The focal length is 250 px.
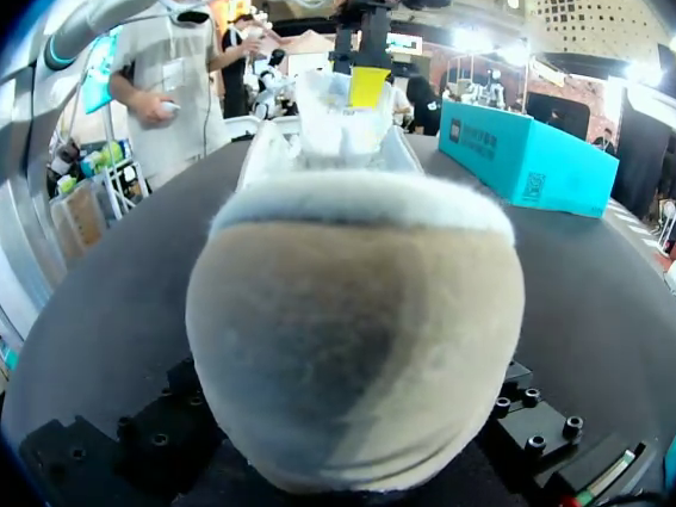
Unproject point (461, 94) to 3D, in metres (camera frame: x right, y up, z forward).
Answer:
(2.266, 2.984, 3.581)

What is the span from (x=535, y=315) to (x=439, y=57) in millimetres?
5296

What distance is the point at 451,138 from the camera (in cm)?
50.7

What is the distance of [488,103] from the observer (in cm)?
307.7

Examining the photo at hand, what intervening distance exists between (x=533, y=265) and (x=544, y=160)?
0.20 metres

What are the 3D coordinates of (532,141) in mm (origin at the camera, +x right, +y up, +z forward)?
(271, 161, 249)

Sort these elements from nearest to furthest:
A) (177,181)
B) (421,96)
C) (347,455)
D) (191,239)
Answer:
(347,455) < (191,239) < (177,181) < (421,96)

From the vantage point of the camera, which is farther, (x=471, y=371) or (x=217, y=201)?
(x=217, y=201)

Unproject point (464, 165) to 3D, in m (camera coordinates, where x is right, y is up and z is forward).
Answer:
(0.263, 0.187, 0.457)

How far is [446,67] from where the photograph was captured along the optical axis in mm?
3486

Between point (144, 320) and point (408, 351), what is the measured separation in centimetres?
20.5

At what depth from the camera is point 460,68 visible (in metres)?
3.33

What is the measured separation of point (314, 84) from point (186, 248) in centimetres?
20.8

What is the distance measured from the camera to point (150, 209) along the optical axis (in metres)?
0.33

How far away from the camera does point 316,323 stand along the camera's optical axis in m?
0.04

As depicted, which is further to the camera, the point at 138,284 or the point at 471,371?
the point at 138,284

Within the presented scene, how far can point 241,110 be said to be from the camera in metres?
1.75

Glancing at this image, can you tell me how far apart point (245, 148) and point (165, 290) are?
56.1 centimetres

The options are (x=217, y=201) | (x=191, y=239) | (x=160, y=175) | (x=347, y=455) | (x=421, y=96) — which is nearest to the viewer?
(x=347, y=455)

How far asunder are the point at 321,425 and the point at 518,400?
6.7cm

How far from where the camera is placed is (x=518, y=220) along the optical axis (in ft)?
0.91

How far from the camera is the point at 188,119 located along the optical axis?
664 millimetres

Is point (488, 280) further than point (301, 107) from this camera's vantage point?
No
